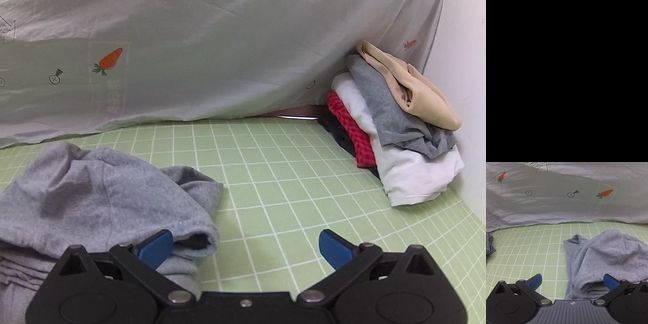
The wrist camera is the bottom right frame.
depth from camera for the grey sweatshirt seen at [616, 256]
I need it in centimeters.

18.7 centimeters

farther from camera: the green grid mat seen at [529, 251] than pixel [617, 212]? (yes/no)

no

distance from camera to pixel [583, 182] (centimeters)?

29.5 centimeters

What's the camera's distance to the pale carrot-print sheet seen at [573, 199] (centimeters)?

37.1 centimeters

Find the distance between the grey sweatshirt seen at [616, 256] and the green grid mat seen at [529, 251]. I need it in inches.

10.8 inches

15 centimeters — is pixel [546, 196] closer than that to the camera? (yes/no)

no

